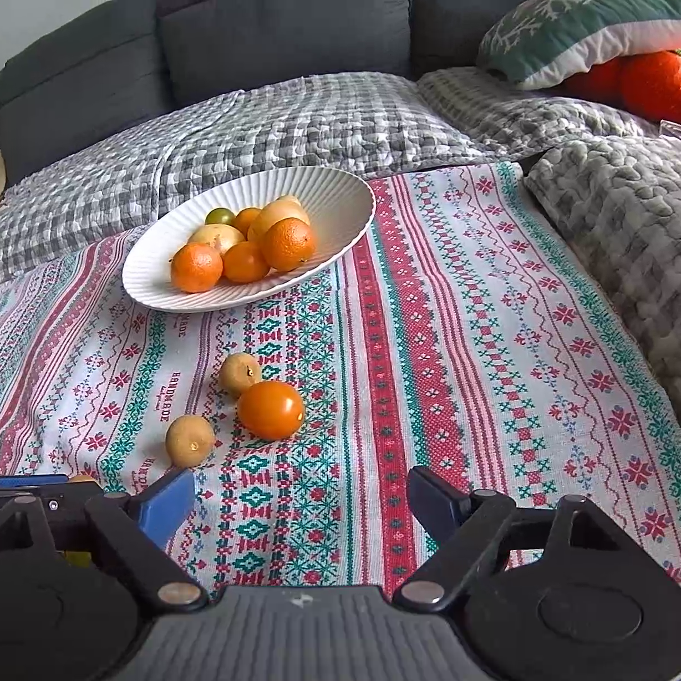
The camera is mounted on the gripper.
If the two were slid sideways, each keeping its distance from the camera, until they overlapped in the picture, which of the green fruit at column 224, row 216 or the tomato at column 270, row 406 would be partly hidden?
the green fruit
Which half of the photo would a careless crop have to discard to lose the green fruit at column 224, row 216, left or right?
left
If someone wrongly assumed the brown round fruit at column 191, row 434 and the green fruit at column 224, row 216 were equally far from the camera, would they overestimate or underestimate how big the green fruit at column 224, row 216 is compared with the brown round fruit at column 191, row 434?
underestimate
Is the strip of image to the left of the green fruit at column 224, row 216 narrower than the strip to its right?
yes
If a hand at the photo's centre reaches for the brown round fruit at column 191, row 434, does it go right or left?
left
